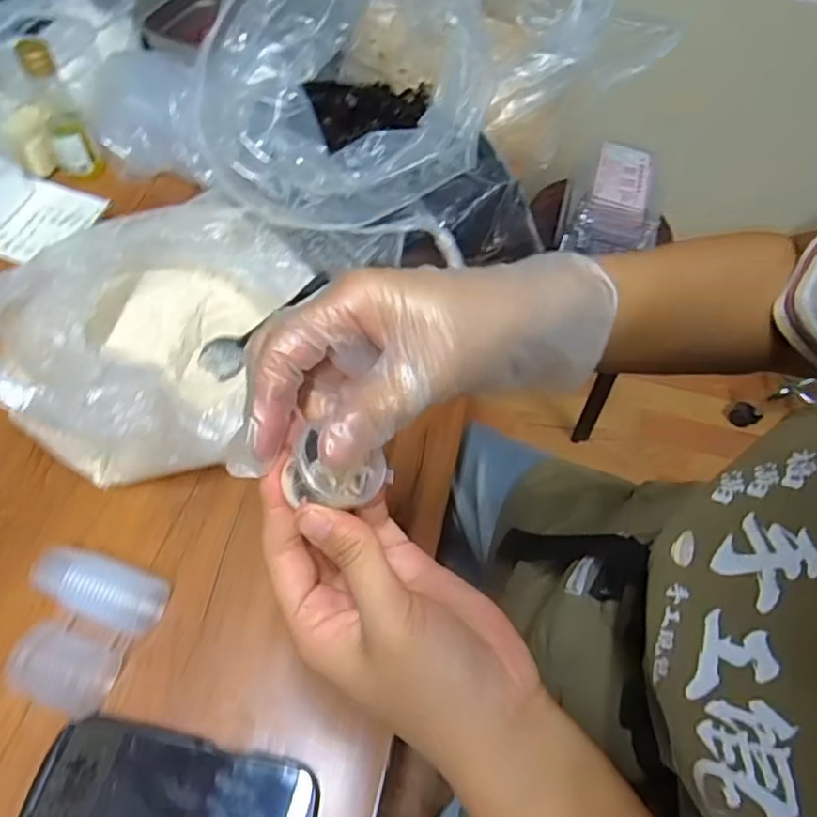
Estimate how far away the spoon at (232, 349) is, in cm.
52.1
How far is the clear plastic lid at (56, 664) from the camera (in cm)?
38.9
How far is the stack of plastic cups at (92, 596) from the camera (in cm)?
41.9
